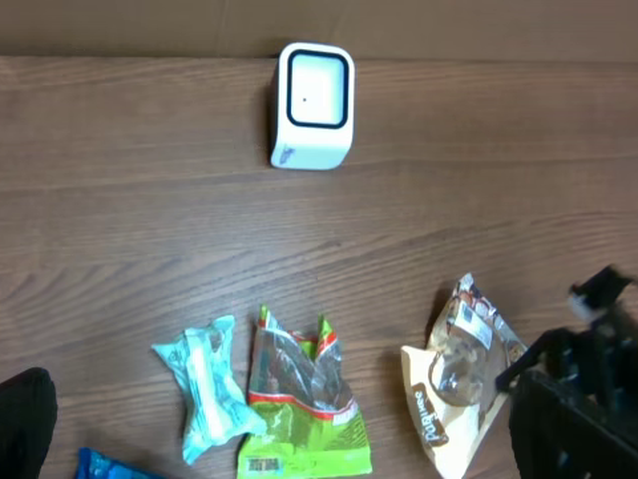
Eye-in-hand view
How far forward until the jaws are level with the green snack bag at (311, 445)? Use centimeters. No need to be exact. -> 22 cm
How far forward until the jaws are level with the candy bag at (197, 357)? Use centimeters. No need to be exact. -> 25 cm
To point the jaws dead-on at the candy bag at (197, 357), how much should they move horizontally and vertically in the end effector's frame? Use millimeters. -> left 75 mm; down 206 mm
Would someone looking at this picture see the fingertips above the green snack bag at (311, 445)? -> yes
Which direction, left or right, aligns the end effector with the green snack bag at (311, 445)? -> right
